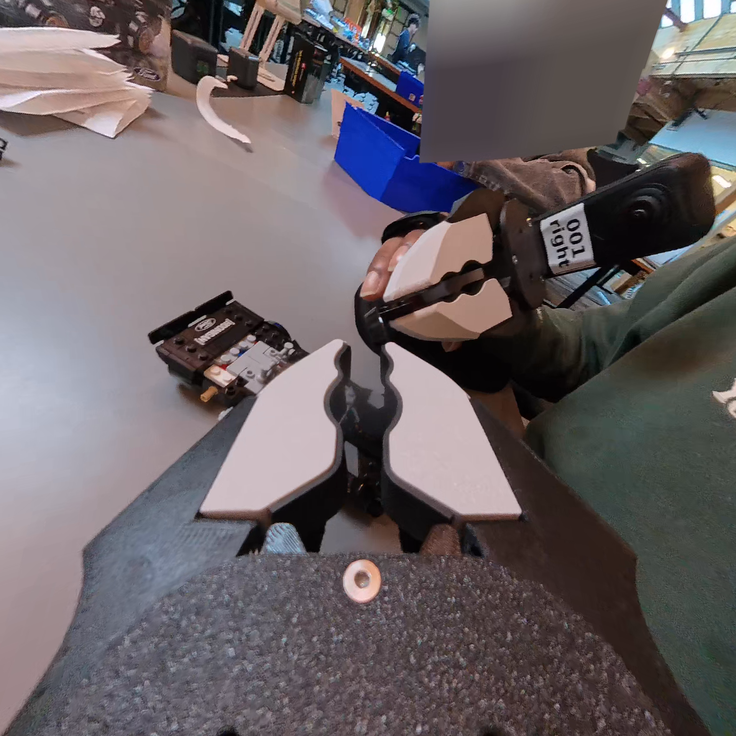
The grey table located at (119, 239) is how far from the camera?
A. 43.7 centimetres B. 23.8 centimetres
B. 23.8 centimetres
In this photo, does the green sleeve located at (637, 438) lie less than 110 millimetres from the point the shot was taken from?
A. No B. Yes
A. No
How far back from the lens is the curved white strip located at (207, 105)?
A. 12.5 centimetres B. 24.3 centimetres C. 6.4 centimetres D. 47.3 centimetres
D. 47.3 centimetres
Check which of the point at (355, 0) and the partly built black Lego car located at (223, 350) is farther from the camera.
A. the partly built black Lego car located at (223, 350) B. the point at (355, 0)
B. the point at (355, 0)
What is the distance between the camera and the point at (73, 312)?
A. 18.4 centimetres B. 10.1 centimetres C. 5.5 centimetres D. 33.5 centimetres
A. 18.4 centimetres
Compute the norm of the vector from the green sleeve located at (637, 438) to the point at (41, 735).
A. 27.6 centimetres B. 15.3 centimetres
A. 27.6 centimetres
